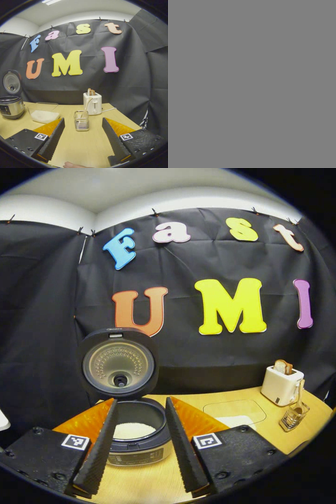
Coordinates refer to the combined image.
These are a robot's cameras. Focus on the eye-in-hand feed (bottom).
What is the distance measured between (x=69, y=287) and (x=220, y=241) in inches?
36.25

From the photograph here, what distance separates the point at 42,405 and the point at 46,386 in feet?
0.493

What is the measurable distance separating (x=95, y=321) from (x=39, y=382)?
0.531m

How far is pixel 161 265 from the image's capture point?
26.99 inches

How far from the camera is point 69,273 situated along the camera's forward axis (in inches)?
27.78

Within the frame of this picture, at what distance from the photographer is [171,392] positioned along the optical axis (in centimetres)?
71.4

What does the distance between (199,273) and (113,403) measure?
26.69 inches

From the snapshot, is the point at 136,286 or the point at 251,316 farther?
the point at 136,286

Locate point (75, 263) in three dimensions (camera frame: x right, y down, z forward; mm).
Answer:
(-592, -561, 725)

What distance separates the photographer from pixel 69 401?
660 mm

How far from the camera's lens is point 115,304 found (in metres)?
0.730

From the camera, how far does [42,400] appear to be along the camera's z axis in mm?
540

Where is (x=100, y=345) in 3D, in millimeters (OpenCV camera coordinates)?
(-152, 24, 310)

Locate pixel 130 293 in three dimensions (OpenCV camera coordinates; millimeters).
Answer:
(-189, -253, 718)

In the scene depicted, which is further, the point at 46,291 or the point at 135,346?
the point at 46,291

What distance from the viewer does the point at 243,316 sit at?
594 mm

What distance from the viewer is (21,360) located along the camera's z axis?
18.83 inches

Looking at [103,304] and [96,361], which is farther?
[103,304]

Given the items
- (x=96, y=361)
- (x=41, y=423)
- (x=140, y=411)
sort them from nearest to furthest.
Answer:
(x=96, y=361) → (x=140, y=411) → (x=41, y=423)

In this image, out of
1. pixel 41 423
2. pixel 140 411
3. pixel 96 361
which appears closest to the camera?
pixel 96 361

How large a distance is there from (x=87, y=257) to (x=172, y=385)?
1055mm

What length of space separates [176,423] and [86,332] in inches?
31.62

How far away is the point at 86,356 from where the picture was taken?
0.996 feet
